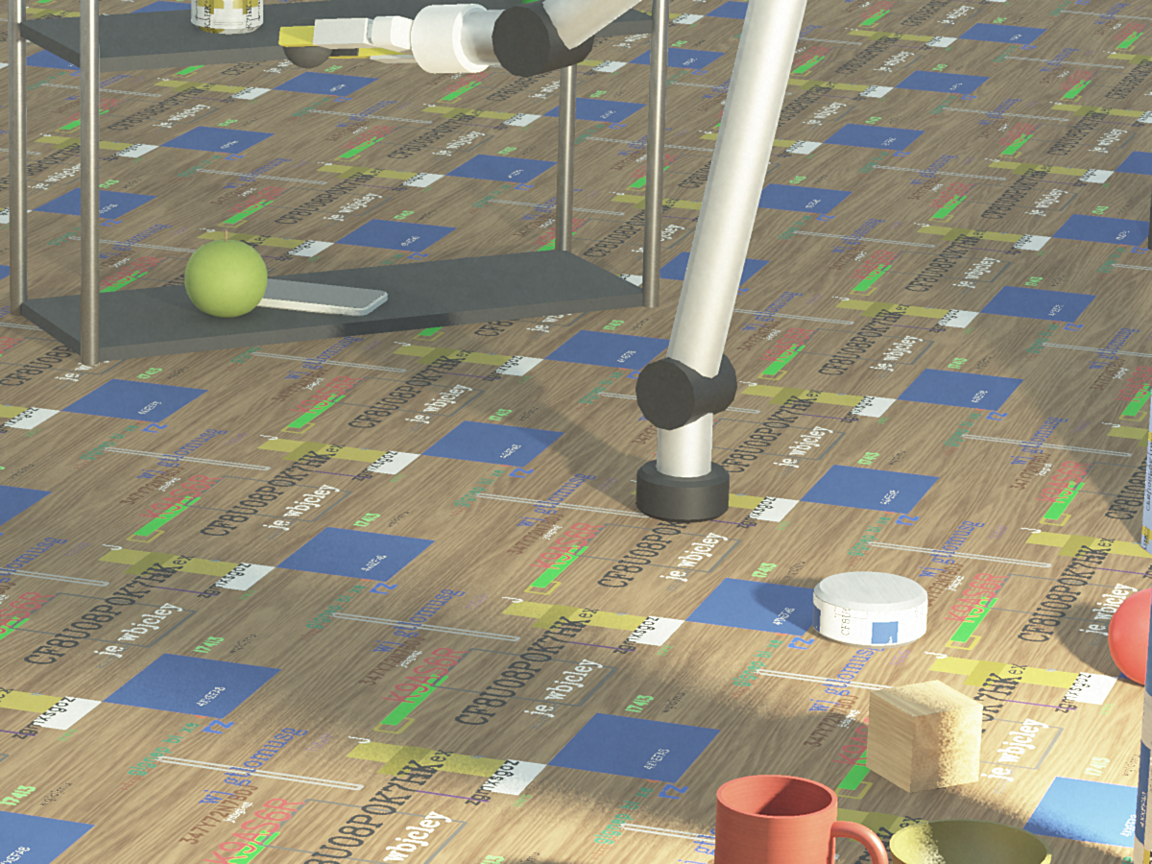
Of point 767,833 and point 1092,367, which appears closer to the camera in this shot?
point 767,833

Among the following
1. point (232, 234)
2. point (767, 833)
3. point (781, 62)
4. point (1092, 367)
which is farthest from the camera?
point (232, 234)

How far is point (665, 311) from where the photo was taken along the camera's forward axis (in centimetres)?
419.7

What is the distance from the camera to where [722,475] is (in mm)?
3564

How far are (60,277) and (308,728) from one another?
1.272 m

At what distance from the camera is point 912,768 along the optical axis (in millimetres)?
2978

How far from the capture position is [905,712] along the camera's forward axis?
2.976 meters

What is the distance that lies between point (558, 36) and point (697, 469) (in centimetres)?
36.7

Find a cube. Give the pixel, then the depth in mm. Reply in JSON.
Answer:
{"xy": [924, 736], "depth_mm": 2976}

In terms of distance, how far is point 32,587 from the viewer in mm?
3350

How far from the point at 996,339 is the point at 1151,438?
2.128ft

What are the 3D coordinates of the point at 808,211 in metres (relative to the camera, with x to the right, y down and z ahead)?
(0.244, -0.230, 4.609)

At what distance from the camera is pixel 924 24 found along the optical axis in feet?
18.430

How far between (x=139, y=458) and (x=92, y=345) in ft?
0.964

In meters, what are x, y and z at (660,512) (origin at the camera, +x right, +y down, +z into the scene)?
(0.068, 0.065, 3.553)

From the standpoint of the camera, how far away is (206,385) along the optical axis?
12.804 feet

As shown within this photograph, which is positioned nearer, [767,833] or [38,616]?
[767,833]

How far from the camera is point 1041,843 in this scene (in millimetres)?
2793
